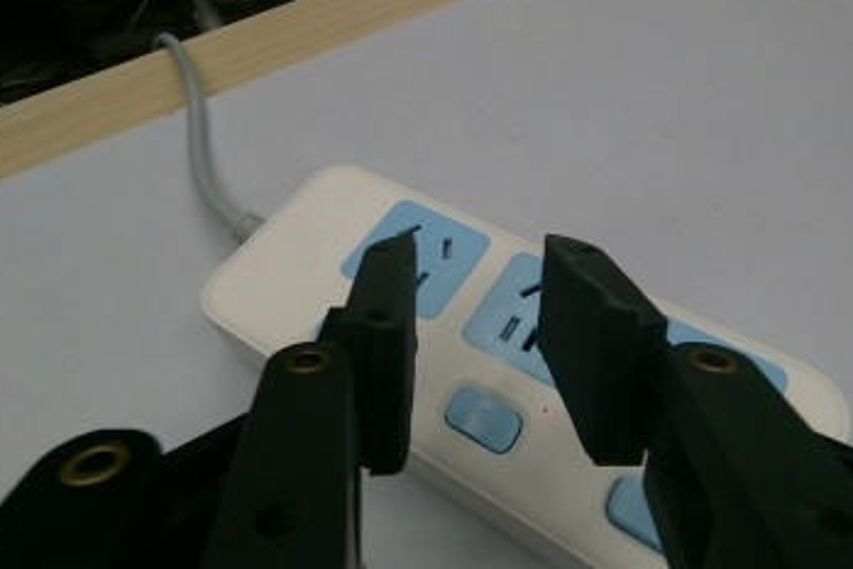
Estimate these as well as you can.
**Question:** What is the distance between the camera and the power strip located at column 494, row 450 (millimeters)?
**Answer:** roughly 124mm

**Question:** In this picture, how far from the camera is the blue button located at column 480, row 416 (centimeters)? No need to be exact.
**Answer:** roughly 13cm

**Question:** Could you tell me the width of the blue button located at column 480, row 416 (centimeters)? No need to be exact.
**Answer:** roughly 1cm

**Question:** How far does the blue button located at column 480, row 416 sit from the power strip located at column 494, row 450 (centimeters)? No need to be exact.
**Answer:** roughly 1cm

